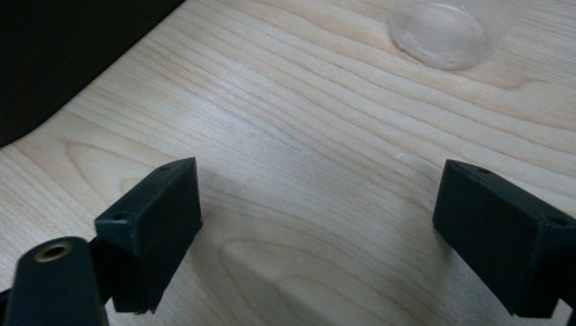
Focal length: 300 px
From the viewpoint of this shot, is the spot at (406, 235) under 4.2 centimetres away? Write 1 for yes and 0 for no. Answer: 0
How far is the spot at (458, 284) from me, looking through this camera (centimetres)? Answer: Roughly 9.1 centimetres.
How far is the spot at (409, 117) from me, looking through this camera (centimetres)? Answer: Roughly 12.0 centimetres.
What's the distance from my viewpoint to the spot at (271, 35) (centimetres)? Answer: Roughly 14.3 centimetres.
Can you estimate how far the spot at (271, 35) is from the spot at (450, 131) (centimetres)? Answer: Roughly 9.1 centimetres.
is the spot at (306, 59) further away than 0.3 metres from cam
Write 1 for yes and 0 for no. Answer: 0
